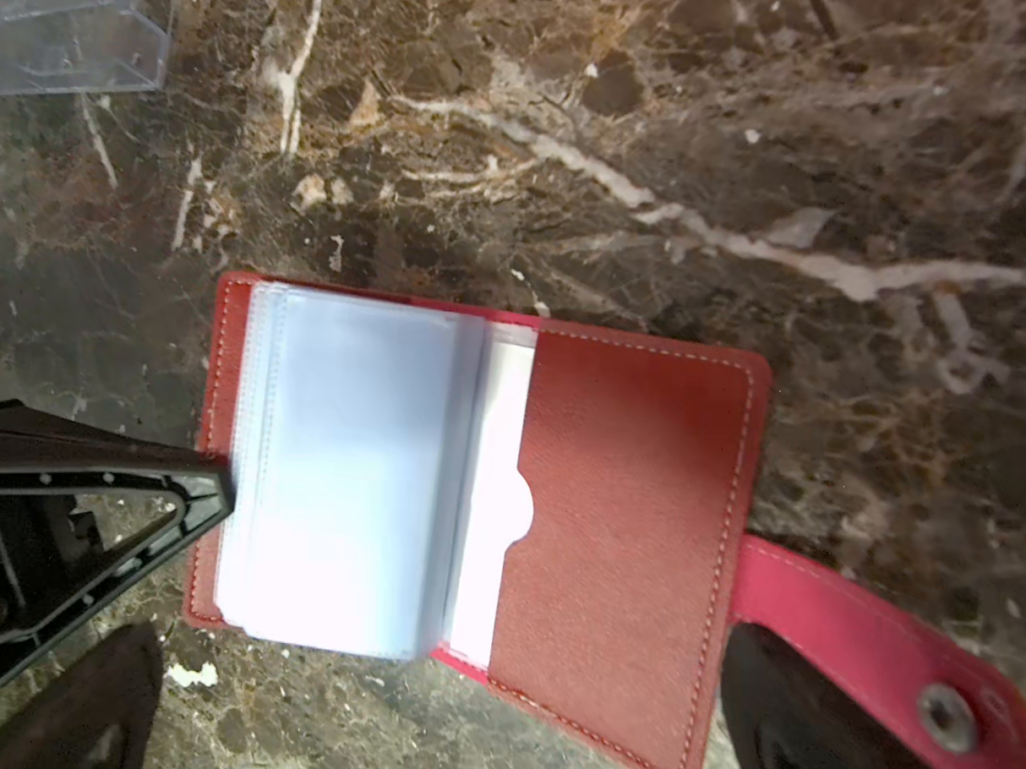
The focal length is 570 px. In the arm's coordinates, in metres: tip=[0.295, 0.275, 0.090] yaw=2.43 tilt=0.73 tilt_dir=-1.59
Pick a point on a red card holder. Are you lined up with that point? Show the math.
Red card holder: at (623, 508)
Where the gripper would land if it went straight down: (563, 543)
Gap right in the image ≈ 0.016 m
Gap up in the image ≈ 0.011 m
Image right, in the arm's axes = (cos(yaw), sin(yaw)) = (cos(2.43), sin(2.43)) = (-0.757, 0.653)
Image up, in the arm's axes = (-sin(yaw), cos(yaw)) = (-0.653, -0.757)
Move = gap right × image right + gap up × image up = 0.016 × (-0.757, 0.653) + 0.011 × (-0.653, -0.757) = (-0.019, 0.002) m
New position = tip + move = (0.295, 0.275) + (-0.019, 0.002) = (0.276, 0.277) m
Length of the move = √((-0.019)² + 0.002²) = 0.019 m
Lined up (within 0.02 m)? 0.019 < 0.02, so yes
